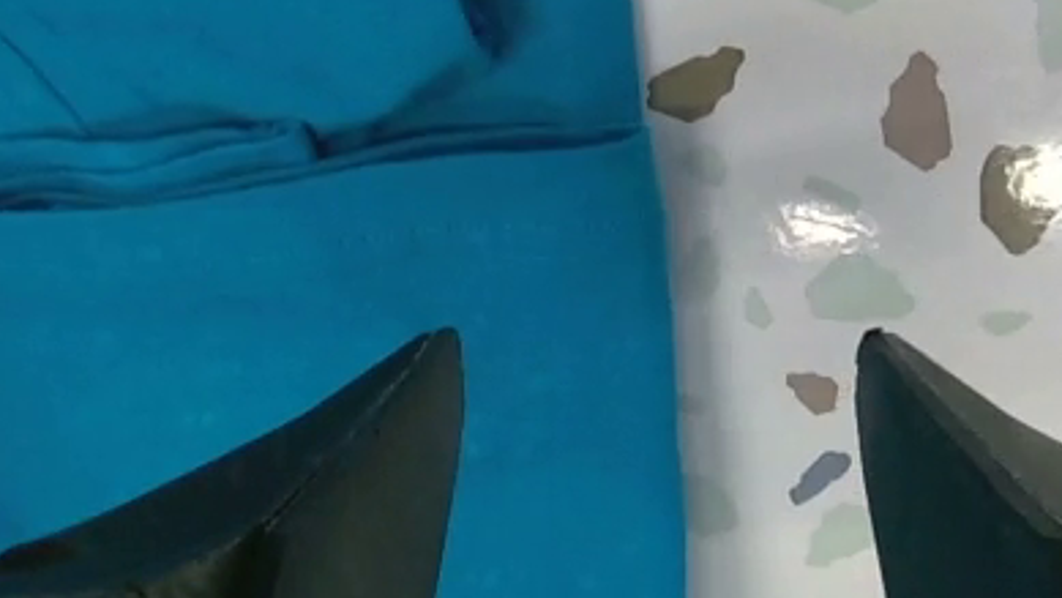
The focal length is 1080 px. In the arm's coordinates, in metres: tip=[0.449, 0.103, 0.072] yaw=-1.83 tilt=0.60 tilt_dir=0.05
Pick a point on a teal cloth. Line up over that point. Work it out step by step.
Teal cloth: pixel (203, 72)
Where the gripper would land: (722, 229)
Offset right in the image ≈ -0.098 m
Offset up in the image ≈ 0.029 m
Image right, in the arm's axes = (cos(yaw), sin(yaw)) = (cos(-1.83), sin(-1.83)) = (-0.256, -0.967)
Image up, in the arm's axes = (-sin(yaw), cos(yaw)) = (0.967, -0.256)
Move = offset right * image right + offset up * image up = -0.098 * (-0.256, -0.967) + 0.029 * (0.967, -0.256) = (0.053, 0.087) m
Target = tip + move = (0.449, 0.103) + (0.053, 0.087) = (0.502, 0.190) m
Length of the move = sqrt(0.053^2 + 0.087^2) = 0.102 m
Lined up to begin with (within 0.02 m)? 0.102 >= 0.02, so no
